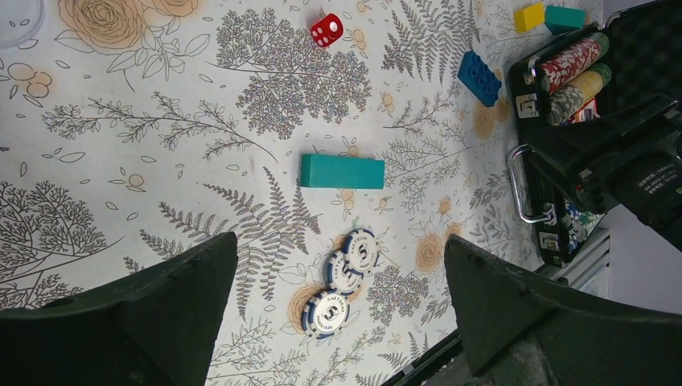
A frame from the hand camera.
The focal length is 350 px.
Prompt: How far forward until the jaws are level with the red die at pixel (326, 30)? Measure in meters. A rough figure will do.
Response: To be level with the red die at pixel (326, 30), the gripper must still advance 0.17 m.

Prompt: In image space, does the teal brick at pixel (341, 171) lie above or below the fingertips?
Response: In the photo, the teal brick at pixel (341, 171) is above the fingertips.

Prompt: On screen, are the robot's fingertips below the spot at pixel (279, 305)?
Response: No.

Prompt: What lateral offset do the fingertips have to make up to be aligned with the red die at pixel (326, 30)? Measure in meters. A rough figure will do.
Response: Compared with the fingertips, the red die at pixel (326, 30) sits off to the side by 0.01 m left.

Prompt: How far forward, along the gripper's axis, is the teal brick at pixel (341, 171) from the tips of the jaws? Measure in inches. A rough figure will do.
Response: Moving straight along its axis, the tool tip reaches the level of the teal brick at pixel (341, 171) after 4 in.

